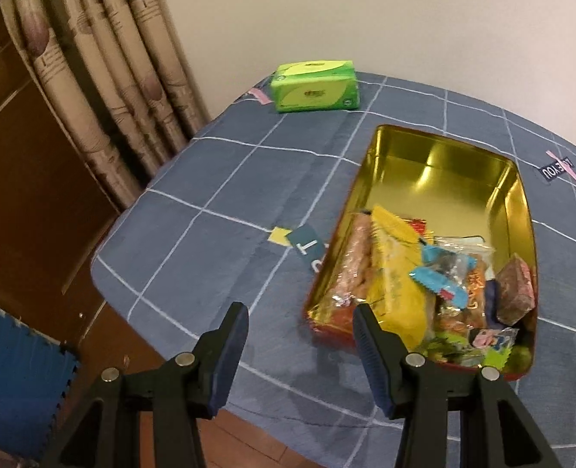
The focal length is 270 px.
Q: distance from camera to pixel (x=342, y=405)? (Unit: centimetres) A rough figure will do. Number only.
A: 16
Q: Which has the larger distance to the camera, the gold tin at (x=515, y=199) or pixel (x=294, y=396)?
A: gold tin at (x=515, y=199)
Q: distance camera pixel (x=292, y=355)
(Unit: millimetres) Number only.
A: 192
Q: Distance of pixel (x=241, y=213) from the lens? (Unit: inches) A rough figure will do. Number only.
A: 11
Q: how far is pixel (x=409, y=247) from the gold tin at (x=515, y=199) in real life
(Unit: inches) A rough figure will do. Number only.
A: 7
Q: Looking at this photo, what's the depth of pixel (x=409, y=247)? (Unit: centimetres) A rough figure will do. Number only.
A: 17
